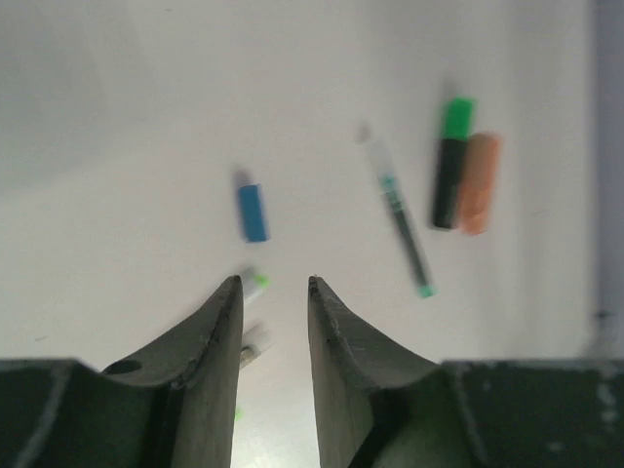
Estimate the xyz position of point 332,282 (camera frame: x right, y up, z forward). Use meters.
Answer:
(0.013, -0.032, 0.281)

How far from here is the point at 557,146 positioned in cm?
51.3

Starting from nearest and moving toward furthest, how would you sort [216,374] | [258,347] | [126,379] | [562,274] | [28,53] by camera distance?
[126,379]
[216,374]
[28,53]
[258,347]
[562,274]

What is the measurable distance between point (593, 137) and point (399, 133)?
46.4 cm

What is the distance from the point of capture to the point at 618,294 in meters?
0.700

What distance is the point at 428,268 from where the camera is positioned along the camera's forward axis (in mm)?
357

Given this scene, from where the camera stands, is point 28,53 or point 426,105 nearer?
point 28,53

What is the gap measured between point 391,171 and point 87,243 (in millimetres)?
210

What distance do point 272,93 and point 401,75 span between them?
118mm

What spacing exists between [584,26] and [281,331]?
1.763 feet

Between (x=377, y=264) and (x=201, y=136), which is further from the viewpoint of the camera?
(x=377, y=264)

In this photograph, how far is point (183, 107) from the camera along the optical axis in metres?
0.196

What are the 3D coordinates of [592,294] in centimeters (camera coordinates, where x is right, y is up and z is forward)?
(44.3, -9.7, 69.7)

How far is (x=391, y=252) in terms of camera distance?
1.049 ft

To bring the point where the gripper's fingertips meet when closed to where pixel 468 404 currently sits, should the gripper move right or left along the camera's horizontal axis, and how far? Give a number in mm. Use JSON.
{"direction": "right", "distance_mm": 25}

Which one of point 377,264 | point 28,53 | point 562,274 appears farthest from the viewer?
point 562,274

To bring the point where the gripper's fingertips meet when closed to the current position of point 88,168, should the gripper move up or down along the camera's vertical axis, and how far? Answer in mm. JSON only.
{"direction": "up", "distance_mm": 46}

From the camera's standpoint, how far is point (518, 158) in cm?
44.8

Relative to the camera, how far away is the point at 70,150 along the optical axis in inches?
6.45

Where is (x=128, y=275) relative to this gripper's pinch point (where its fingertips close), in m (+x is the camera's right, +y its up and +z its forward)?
(-0.071, -0.001, 0.037)

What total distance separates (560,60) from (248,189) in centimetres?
44.8

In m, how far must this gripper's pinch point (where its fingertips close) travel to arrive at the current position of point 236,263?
0.083

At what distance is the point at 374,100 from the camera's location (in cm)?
28.7

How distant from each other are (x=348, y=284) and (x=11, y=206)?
0.665 feet

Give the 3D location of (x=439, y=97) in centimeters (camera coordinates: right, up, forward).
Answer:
(9.9, 10.7, 33.8)

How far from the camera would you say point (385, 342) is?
0.292 feet

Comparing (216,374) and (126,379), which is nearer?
(126,379)
